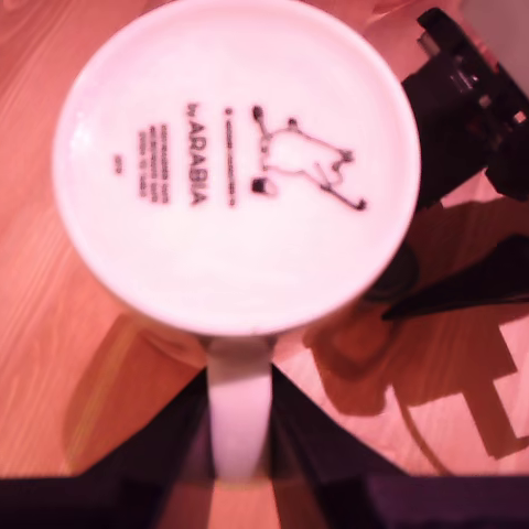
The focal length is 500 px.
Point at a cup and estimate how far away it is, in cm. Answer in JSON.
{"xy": [238, 159], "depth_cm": 9.8}
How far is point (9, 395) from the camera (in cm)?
25.5
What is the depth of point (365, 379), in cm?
25.3
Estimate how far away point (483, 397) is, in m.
0.248
